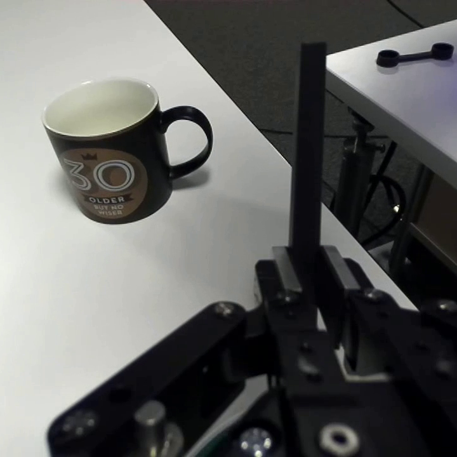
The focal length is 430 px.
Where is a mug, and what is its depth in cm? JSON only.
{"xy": [105, 121], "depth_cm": 37.7}
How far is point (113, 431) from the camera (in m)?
0.080
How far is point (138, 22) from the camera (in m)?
0.692
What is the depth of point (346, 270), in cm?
14.5
